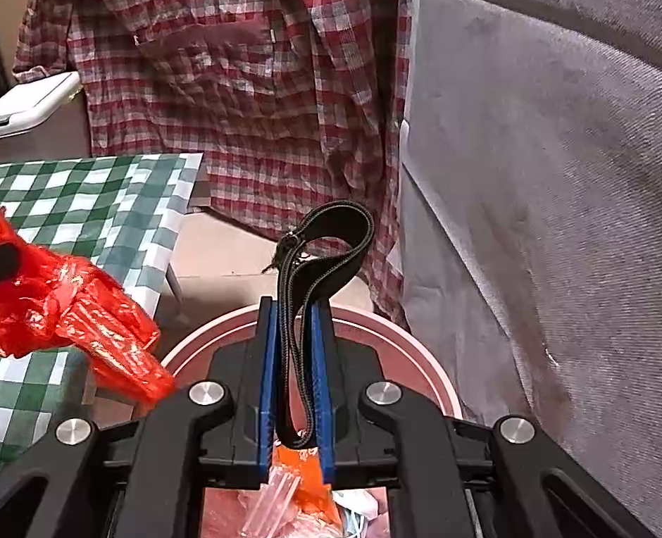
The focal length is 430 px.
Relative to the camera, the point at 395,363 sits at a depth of 374 mm.
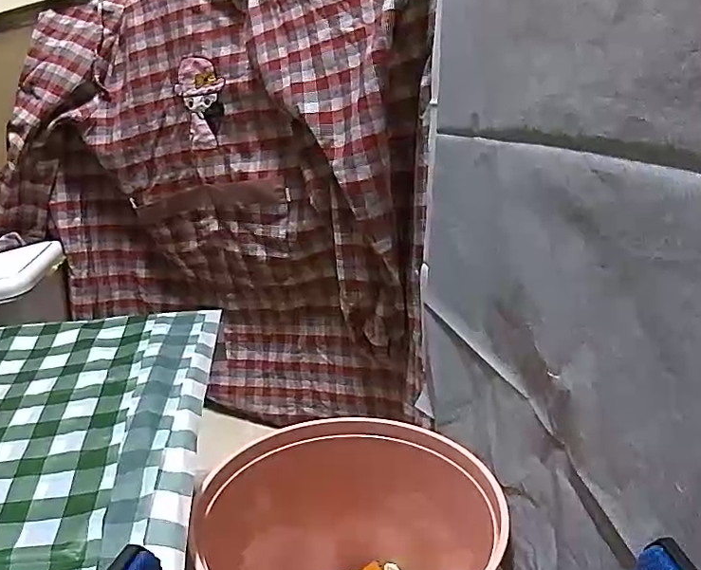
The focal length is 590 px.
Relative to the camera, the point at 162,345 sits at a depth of 623 mm.
